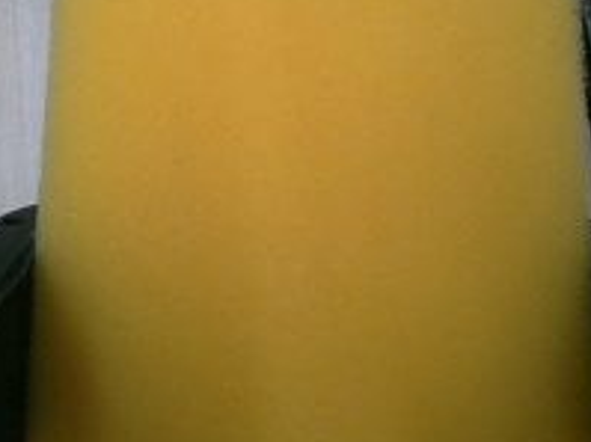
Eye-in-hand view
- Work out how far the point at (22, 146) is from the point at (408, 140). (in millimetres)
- About 132 millimeters apart.
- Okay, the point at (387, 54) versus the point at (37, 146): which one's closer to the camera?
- The point at (387, 54) is closer to the camera.
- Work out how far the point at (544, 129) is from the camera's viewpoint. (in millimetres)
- Estimated at 71 millimeters.
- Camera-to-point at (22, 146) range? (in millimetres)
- That's 169 millimeters.
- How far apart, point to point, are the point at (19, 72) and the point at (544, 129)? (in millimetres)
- Around 147 millimeters.
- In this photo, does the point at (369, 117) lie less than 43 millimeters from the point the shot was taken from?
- no
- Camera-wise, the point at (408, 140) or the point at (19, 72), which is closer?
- Closer: the point at (408, 140)
